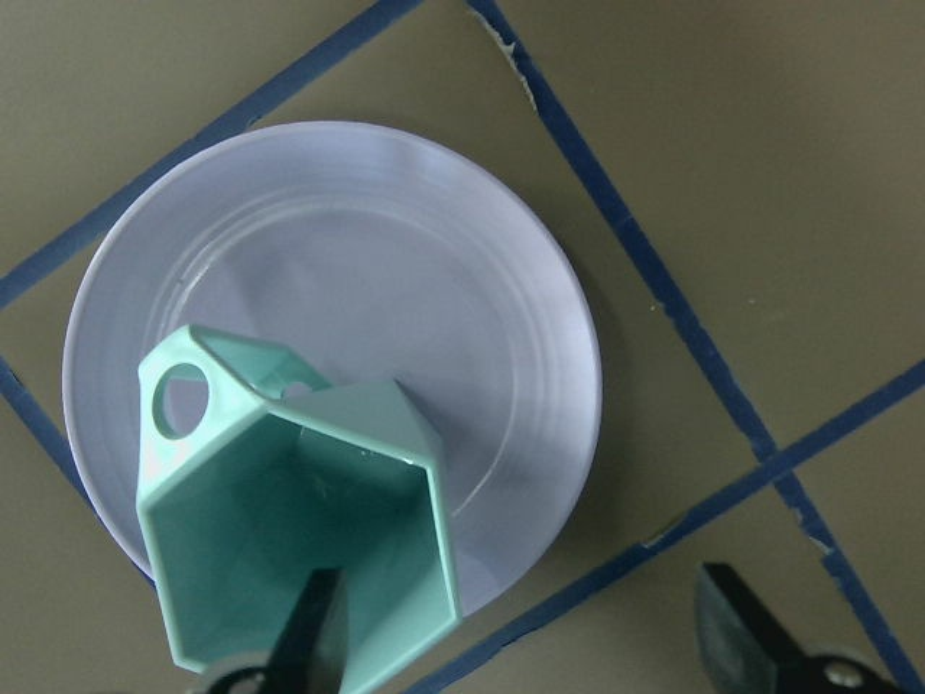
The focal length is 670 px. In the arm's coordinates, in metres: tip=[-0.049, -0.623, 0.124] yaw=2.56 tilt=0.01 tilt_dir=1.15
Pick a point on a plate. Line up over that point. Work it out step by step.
Plate: pixel (354, 245)
Spot straight below the gripper: (494, 448)
Offset right in the picture ≈ -0.059 m
Offset up in the picture ≈ 0.087 m
Picture right, in the arm's axes = (cos(yaw), sin(yaw)) = (cos(2.56), sin(2.56)) = (-0.836, 0.549)
Picture up, in the arm's axes = (-sin(yaw), cos(yaw)) = (-0.549, -0.836)
Move = offset right × picture right + offset up × picture up = -0.059 × (-0.836, 0.549) + 0.087 × (-0.549, -0.836) = (0.002, -0.105) m
New position = tip + move = (-0.049, -0.623) + (0.002, -0.105) = (-0.047, -0.728) m
Distance to move = √(0.002² + (-0.105)²) = 0.105 m
Lined up before the move (within 0.02 m)? 0.105 ≥ 0.02, so no
